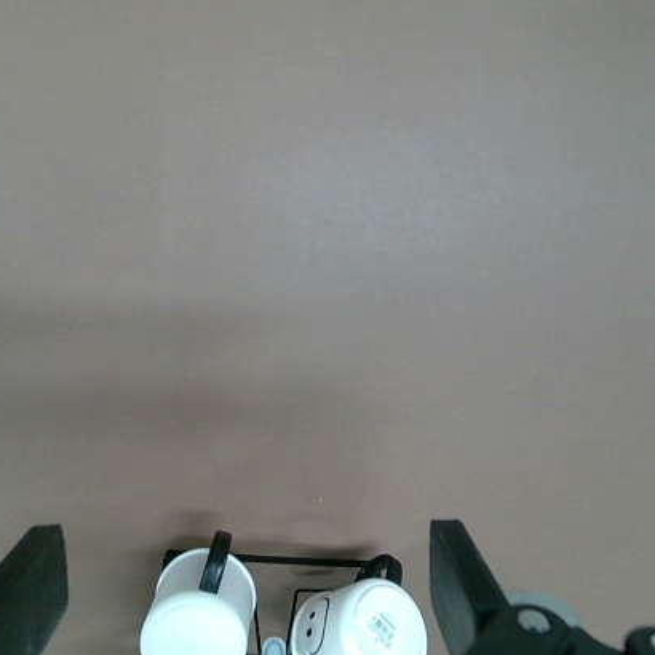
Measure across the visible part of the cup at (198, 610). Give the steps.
True size: about 8.1 cm
Edges: (153, 602), (249, 620)
Apparent size = sqrt((249 - 153)^2 + (620 - 602)^2) = 98 px
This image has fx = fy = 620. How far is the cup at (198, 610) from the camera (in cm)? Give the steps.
Distance = focal length * true size / apparent size = 620 * 8.1 / 98 = 51.2 cm
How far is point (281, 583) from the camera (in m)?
0.65
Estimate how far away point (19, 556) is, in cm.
13.0
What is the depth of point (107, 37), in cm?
59.0
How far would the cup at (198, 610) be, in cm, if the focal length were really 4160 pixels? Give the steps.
Distance = focal length * true size / apparent size = 4160 * 8.1 / 98 = 343.8 cm
